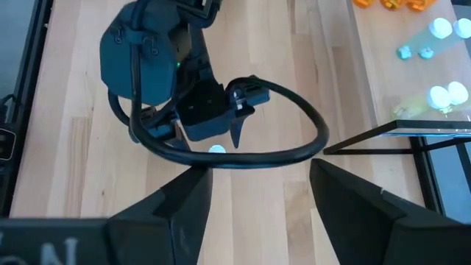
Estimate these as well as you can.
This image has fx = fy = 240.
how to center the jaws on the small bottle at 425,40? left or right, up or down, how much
25.6 centimetres right, then 6.0 centimetres up
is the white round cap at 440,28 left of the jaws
no
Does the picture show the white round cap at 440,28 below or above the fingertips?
above
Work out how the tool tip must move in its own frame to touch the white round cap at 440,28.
25.7 centimetres right, then 7.4 centimetres up, then 24.0 centimetres forward
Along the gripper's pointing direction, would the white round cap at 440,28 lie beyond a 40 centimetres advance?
no
